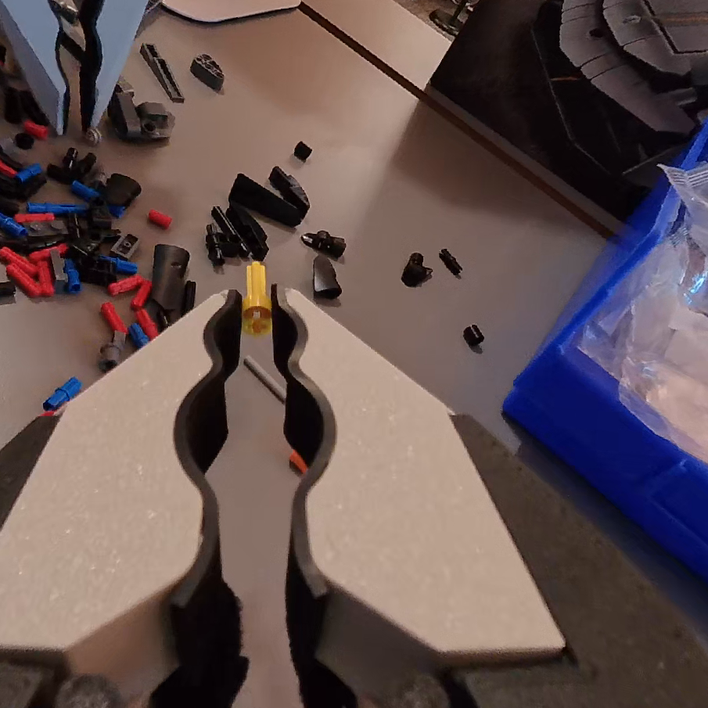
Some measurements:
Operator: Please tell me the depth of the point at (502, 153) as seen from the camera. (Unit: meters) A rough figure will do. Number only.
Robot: 0.52
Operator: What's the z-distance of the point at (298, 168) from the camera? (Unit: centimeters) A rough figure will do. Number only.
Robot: 36
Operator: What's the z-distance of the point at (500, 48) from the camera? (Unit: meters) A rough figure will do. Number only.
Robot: 0.51
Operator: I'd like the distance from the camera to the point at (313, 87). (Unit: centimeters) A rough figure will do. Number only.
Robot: 44
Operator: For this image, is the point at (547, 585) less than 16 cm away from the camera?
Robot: yes
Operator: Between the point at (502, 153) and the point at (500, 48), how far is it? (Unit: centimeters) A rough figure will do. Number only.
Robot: 8
